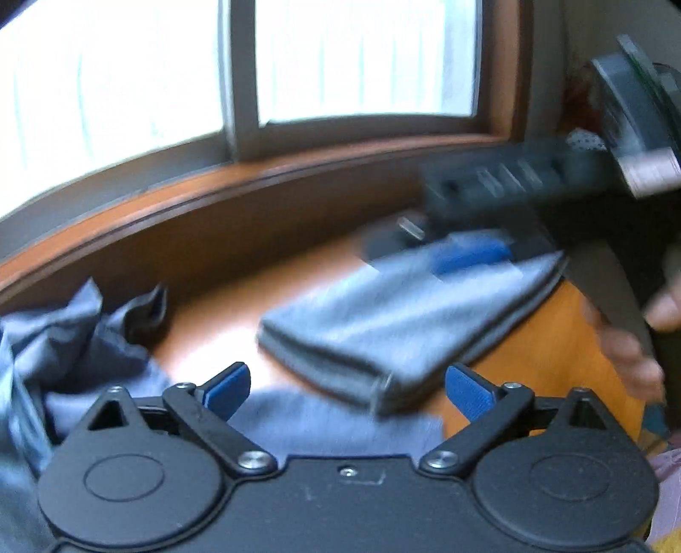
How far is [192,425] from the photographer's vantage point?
7.0cm

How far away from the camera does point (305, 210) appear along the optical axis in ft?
1.288

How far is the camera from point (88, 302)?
0.213 meters

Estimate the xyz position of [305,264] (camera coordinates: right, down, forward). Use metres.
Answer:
(-0.048, -0.036, 0.358)

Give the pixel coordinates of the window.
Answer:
(340,64)

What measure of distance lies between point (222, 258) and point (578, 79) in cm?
153.8

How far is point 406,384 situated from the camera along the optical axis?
196mm

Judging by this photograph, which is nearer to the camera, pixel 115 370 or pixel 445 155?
pixel 115 370

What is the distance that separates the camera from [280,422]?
0.189 meters

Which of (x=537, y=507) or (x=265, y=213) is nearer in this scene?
(x=537, y=507)

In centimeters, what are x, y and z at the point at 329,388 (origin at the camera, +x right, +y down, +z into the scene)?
(-1.3, 6.3, 21.3)

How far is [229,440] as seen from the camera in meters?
0.067

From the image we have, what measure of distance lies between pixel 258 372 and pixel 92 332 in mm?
147

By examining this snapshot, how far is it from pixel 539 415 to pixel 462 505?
0.180 ft

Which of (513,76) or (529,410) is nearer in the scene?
(529,410)

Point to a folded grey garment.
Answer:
(395, 314)

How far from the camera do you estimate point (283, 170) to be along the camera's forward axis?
35.3 centimetres

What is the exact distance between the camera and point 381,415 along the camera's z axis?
0.197 meters

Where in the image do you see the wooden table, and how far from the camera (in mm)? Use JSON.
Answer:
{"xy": [531, 340], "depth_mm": 255}

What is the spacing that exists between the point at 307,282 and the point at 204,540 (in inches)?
11.76
